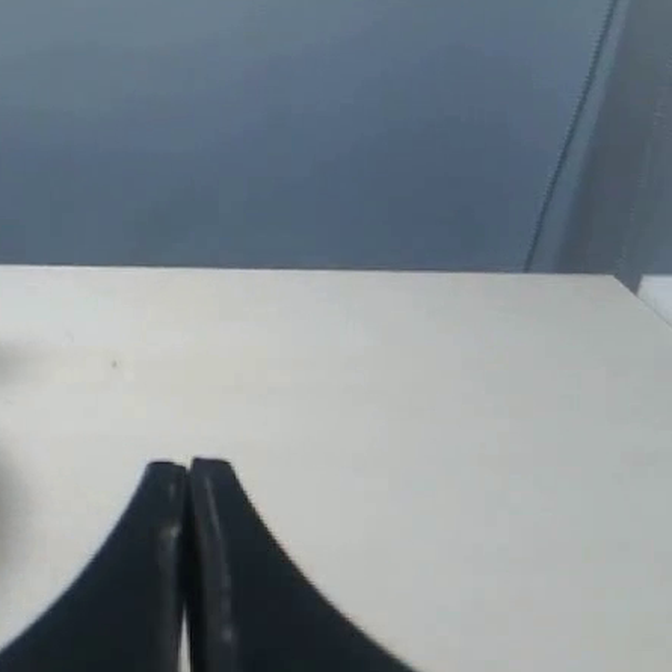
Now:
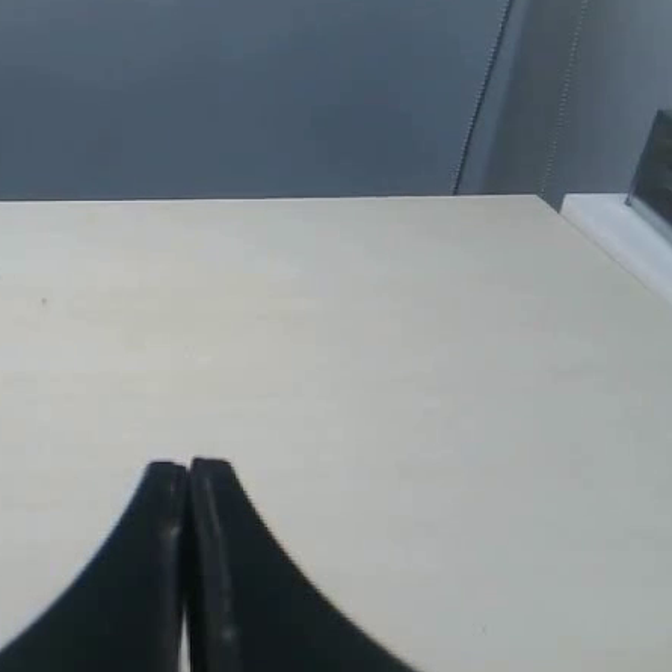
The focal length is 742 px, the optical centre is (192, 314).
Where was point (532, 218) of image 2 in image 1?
[606, 299]
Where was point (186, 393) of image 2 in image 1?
[249, 463]
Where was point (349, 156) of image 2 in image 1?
[418, 231]
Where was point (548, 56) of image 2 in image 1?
[624, 138]
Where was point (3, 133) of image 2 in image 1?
[82, 202]
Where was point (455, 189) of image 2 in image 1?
[526, 267]
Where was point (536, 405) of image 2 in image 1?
[611, 495]
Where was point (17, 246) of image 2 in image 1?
[91, 311]
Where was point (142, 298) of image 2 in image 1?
[209, 366]
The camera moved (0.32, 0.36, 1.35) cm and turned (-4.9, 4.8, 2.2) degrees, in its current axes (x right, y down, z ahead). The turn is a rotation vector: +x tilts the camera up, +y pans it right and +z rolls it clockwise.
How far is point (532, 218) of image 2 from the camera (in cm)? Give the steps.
Match in image 1: (606, 299)
Lens distortion: small
With the camera's turn undone = (606, 299) rotated by (4.9, -4.8, -2.2) degrees = (528, 223)
Parallax in y = 223 − 218 = 5 px, too small to triangulate
Depth ≈ 65.6 cm
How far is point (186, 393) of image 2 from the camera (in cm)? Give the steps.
Match in image 1: (249, 463)
Lens distortion: small
With the camera's turn undone = (249, 463) rotated by (4.9, -4.8, -2.2) degrees = (191, 396)
Parallax in x = 191 − 186 = 5 px, too small to triangulate
Depth ≈ 44.2 cm
